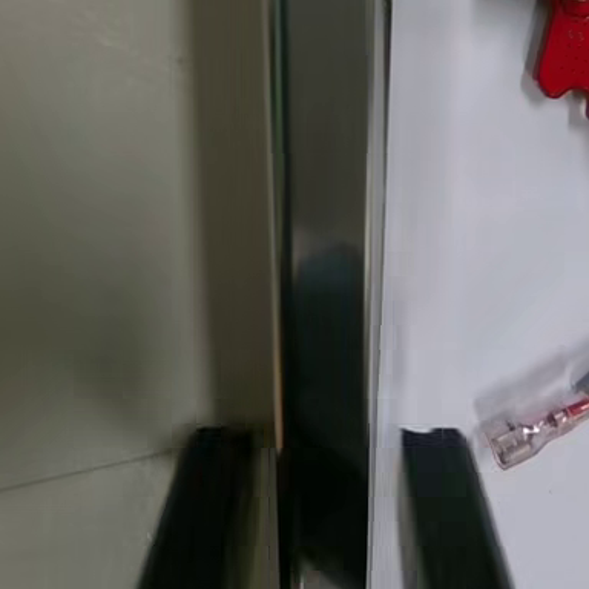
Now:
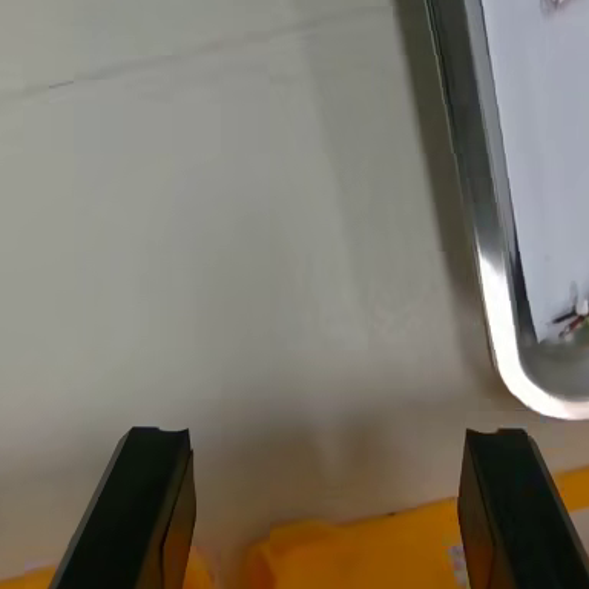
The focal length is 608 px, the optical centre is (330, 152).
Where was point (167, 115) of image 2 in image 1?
out of view
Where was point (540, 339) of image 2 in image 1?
out of view
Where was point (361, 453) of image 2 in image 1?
out of view
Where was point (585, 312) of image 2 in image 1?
out of view
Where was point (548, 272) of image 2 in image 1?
out of view
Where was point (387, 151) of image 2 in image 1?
out of view
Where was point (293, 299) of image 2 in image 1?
out of view
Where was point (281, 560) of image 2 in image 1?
out of view
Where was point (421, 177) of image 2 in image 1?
out of view
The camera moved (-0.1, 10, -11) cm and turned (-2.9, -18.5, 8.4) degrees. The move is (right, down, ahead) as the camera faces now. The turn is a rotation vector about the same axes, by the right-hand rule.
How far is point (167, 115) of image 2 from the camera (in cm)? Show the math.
In image 1: out of view, so can't triangulate
Estimated depth ≈ 22.0 cm
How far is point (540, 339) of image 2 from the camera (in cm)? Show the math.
In image 1: out of view, so can't triangulate
Estimated depth ≈ 25.5 cm
